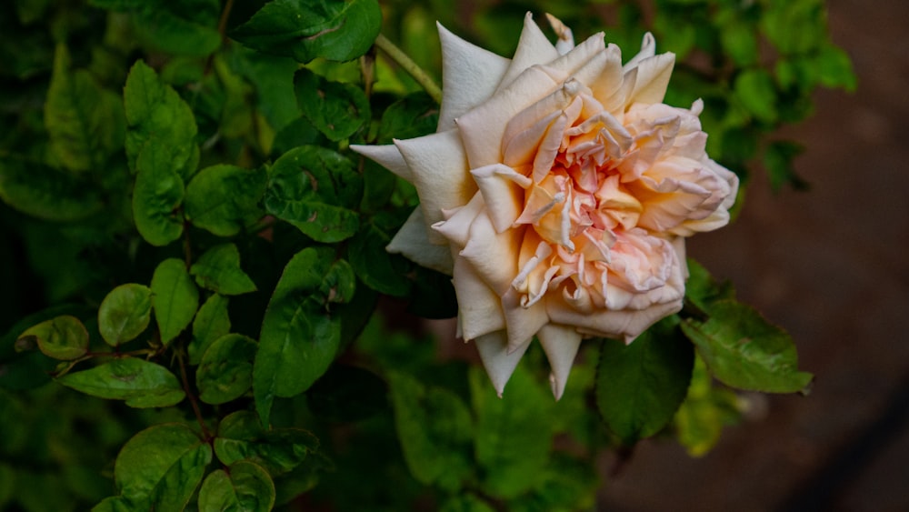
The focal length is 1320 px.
> In the real world, how long is the small green leaflet at 300,327?
50 mm
> In this picture, how far from the camera is the rose stem at 410,67?
377 mm
> Is the width of the rose bloom at 556,194 above 200 mm?
No
> Please work out how wide the rose stem at 410,67 is.
3 mm
